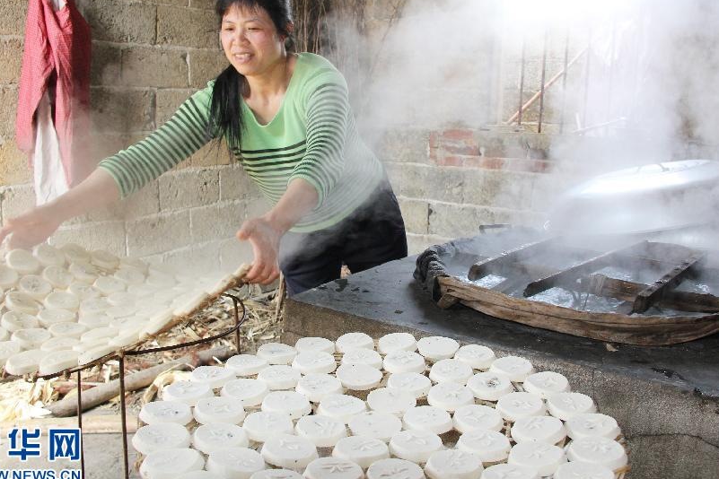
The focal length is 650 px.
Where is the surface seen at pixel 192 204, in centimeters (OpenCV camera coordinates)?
(-125, -26, 480)

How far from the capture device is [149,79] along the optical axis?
4388 mm

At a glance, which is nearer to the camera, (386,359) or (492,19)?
(386,359)

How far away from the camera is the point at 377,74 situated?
5.12 m

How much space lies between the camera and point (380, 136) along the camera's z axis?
520 cm

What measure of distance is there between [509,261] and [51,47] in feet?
9.22

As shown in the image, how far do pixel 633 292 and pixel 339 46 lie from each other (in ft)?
11.9

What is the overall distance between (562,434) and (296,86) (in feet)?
5.73

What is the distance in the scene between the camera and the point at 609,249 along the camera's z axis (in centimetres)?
288

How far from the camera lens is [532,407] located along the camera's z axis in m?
1.49

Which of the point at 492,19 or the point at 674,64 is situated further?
the point at 492,19

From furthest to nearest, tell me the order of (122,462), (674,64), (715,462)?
(674,64), (122,462), (715,462)

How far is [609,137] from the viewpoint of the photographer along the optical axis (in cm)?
405

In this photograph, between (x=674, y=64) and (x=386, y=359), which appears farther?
(x=674, y=64)

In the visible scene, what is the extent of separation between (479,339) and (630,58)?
107 inches

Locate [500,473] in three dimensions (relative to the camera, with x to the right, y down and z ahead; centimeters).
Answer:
(27, 45, 126)

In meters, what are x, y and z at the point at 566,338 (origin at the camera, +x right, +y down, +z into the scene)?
(0.65, 0.31, 2.05)

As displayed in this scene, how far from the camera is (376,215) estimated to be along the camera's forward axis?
10.5ft

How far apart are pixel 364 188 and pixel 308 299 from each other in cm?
90

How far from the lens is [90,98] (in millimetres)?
4063

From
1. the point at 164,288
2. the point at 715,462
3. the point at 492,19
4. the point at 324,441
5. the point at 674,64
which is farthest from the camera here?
the point at 492,19

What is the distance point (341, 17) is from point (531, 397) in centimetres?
425

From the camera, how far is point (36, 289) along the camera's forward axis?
2.00 meters
